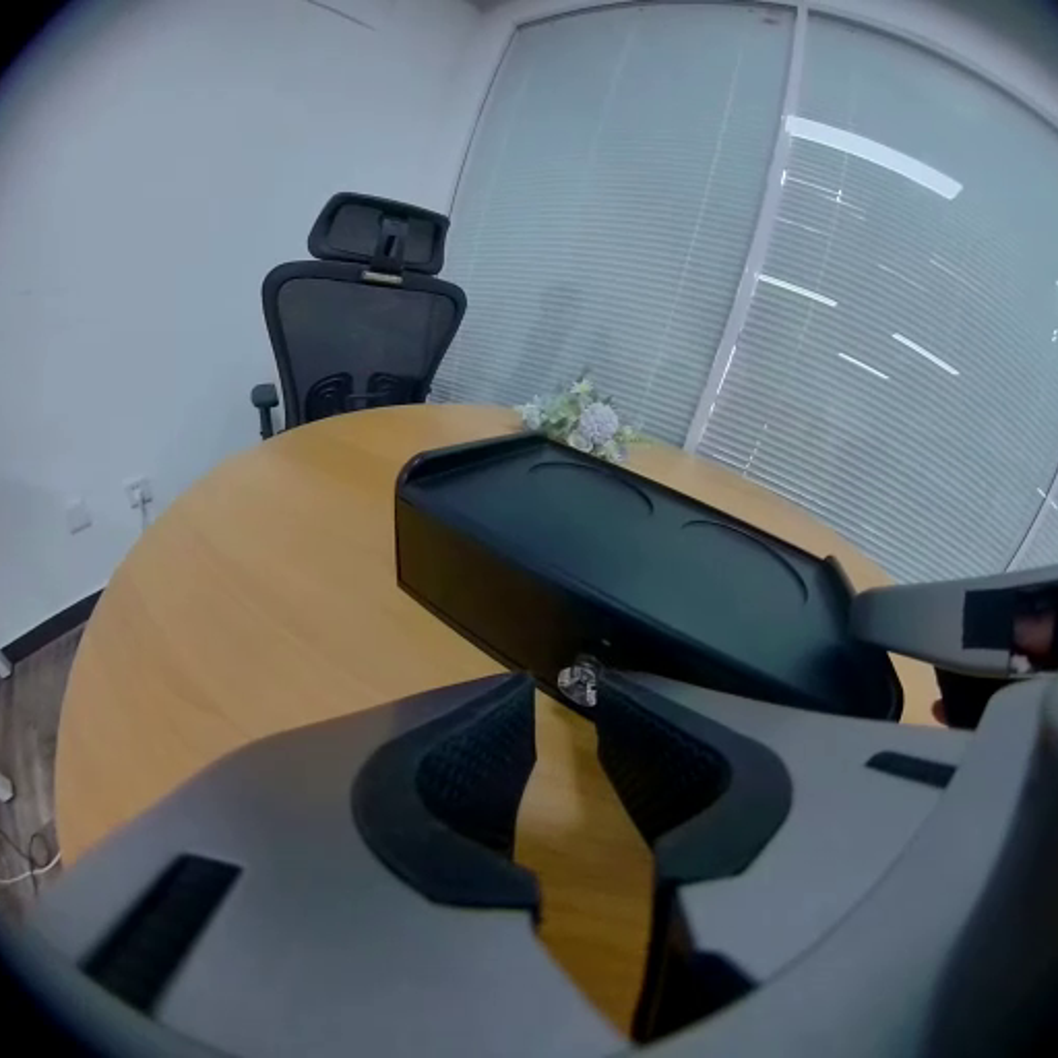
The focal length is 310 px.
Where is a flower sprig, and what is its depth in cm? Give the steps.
Location: (577, 420)
Endpoints: (544, 396), (634, 434)
Apparent size = √((634 - 544)² + (434 - 396)²) = 98 px
Real size ≈ 15.5 cm
Depth = focal length · real size / apparent size = 310 · 15.5 / 98 = 49.0 cm
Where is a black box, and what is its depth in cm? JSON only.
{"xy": [625, 548], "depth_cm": 14.5}
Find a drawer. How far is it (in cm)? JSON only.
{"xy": [492, 606], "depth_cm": 13.6}
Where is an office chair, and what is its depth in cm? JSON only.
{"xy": [362, 313], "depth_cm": 58.6}
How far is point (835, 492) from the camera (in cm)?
69.3
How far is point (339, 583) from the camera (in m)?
0.159
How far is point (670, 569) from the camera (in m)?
0.139
